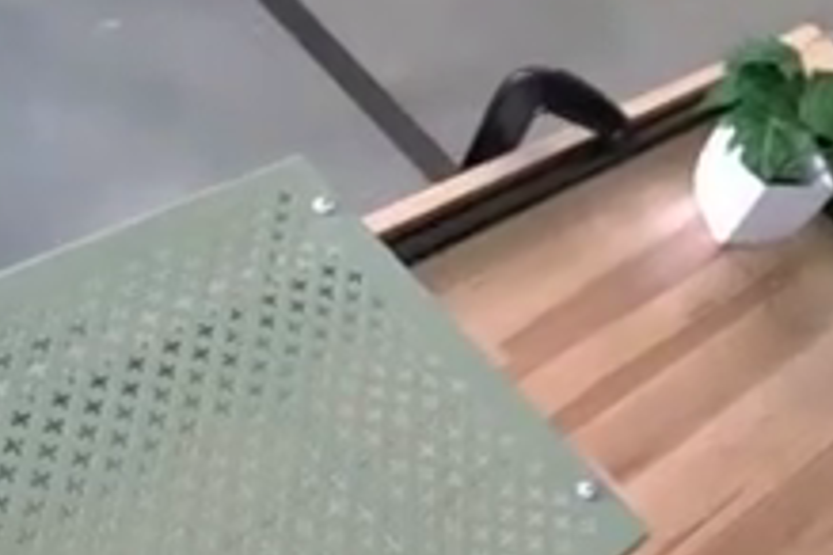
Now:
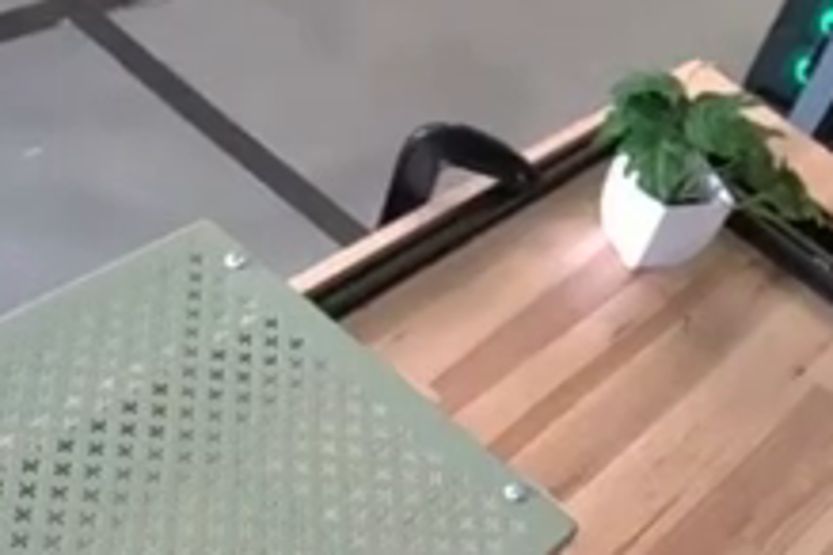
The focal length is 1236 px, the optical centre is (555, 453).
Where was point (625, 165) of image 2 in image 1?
[730, 137]
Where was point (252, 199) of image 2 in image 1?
[329, 103]
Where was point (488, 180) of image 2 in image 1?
[583, 133]
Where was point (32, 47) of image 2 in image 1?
out of view
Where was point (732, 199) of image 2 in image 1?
out of view
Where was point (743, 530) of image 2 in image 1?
[802, 534]
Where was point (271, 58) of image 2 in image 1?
out of view
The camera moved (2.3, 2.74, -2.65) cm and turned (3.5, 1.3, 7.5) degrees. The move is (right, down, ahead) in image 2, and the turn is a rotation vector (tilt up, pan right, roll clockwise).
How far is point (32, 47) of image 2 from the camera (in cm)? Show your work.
In image 1: out of view, so can't triangulate
Depth: about 221.6 cm
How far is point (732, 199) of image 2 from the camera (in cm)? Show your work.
In image 1: out of view, so can't triangulate
Depth: about 88.8 cm
